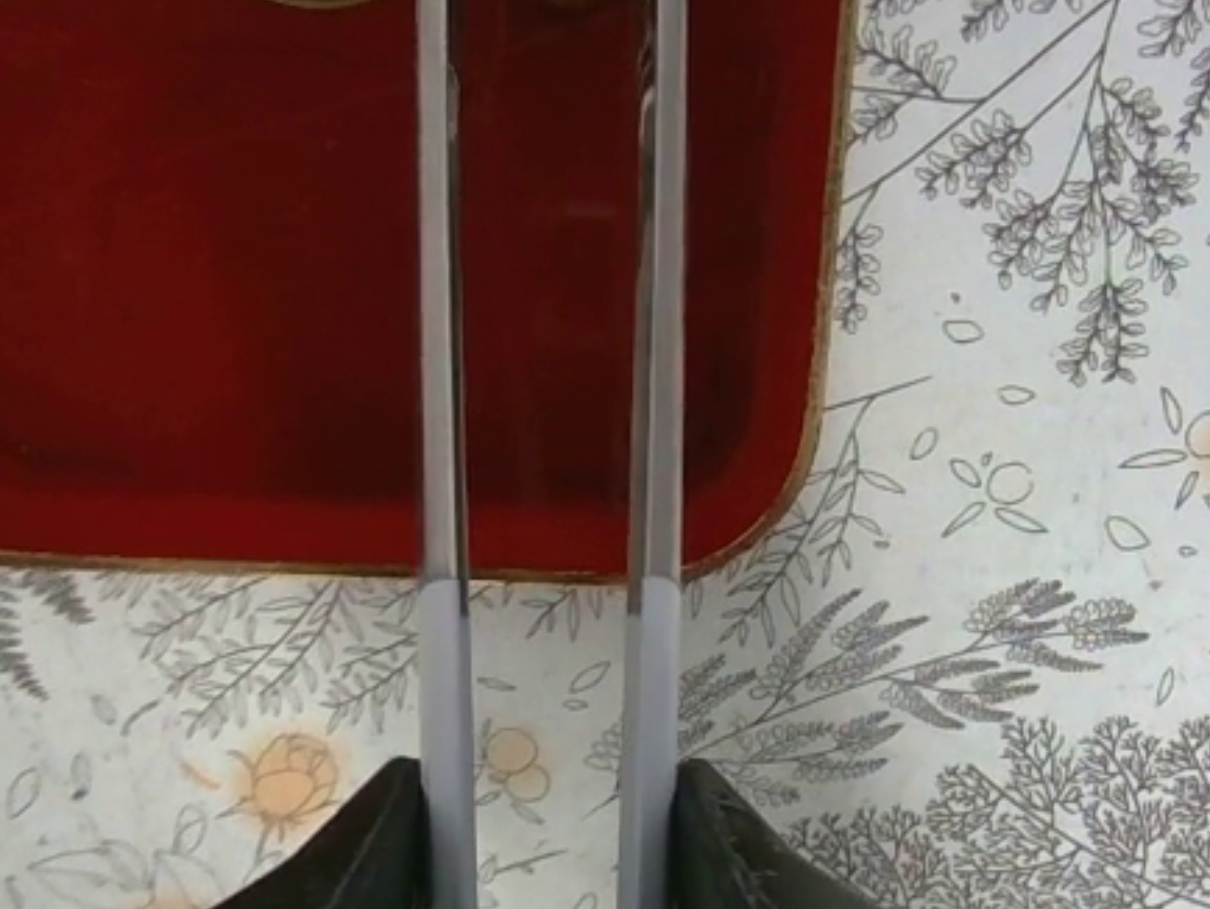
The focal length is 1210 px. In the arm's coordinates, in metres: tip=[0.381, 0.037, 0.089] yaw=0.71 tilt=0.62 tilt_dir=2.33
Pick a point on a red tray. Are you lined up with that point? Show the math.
Red tray: at (104, 129)
Spot straight below the gripper: (570, 621)
Error right in the image ≈ -0.080 m
Error up in the image ≈ 0.088 m
Image right, in the arm's axes = (cos(yaw), sin(yaw)) = (cos(0.71), sin(0.71)) = (0.758, 0.652)
Image up, in the arm's axes = (-sin(yaw), cos(yaw)) = (-0.652, 0.758)
Move = error right × image right + error up × image up = -0.080 × (0.758, 0.652) + 0.088 × (-0.652, 0.758) = (-0.118, 0.015) m
Goal = tip + move = (0.381, 0.037) + (-0.118, 0.015) = (0.263, 0.052) m
Distance to move = √((-0.118)² + 0.015²) = 0.119 m
Lined up (within 0.02 m)? 0.119 ≥ 0.02, so no
